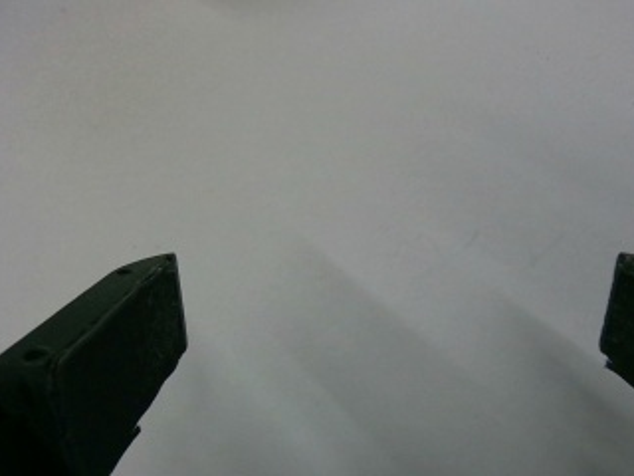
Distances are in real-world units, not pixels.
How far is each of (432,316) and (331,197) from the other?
0.177 feet

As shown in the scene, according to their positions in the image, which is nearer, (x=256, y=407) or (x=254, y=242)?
(x=256, y=407)

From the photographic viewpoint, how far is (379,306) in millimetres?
128

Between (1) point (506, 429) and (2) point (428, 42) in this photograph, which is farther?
(2) point (428, 42)

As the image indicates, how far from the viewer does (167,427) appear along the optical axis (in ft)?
0.403

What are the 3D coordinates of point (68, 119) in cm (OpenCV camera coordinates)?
(-10.9, -5.2, 19.7)

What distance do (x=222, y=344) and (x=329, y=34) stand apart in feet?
0.465

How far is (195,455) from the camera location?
0.118m

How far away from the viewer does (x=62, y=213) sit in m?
0.171

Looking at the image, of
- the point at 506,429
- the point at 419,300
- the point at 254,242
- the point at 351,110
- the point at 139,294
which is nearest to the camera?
the point at 139,294

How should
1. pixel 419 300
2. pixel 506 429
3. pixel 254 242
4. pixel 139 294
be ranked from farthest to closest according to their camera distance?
pixel 254 242 > pixel 419 300 > pixel 506 429 > pixel 139 294

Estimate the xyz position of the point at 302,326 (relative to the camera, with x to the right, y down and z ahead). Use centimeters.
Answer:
(-0.4, 2.6, 12.9)

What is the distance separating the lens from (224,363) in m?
0.129

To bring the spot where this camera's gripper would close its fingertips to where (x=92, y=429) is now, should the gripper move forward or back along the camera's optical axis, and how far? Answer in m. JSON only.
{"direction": "back", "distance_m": 0.045}

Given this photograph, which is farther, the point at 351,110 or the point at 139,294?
the point at 351,110

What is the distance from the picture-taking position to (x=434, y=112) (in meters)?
0.160

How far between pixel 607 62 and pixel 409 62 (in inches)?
2.99

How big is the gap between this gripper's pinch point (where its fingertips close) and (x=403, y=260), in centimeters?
2.4

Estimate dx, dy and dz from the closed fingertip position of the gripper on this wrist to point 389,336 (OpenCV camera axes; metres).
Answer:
(0.003, 0.020, 0.011)

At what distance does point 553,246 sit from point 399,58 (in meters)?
0.101

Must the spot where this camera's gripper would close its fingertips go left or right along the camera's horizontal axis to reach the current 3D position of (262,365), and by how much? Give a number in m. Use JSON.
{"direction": "left", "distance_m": 0.034}

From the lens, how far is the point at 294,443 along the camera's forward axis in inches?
4.49

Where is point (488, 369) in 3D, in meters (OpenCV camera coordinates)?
(0.047, 0.036, 0.113)

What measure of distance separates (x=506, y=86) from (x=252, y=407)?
14.4cm

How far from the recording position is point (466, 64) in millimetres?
169

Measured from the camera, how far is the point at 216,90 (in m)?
0.188

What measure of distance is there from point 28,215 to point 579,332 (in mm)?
195
